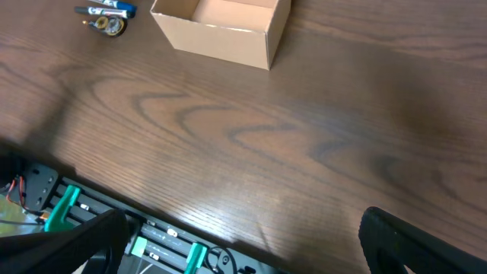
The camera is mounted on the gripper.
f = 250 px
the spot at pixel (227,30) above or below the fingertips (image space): above
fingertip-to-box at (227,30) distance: 32.3 cm
